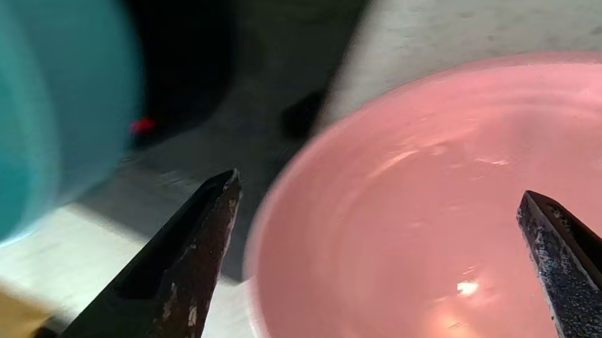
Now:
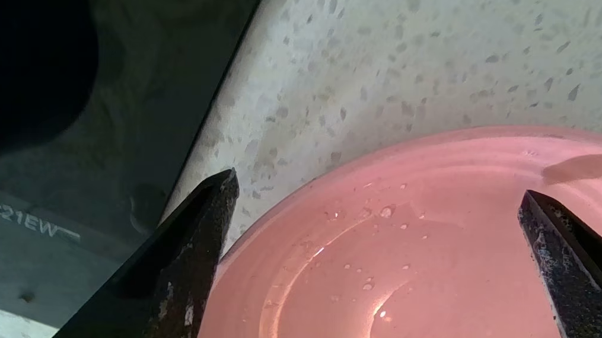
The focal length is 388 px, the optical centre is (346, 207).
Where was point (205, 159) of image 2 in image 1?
[322, 136]
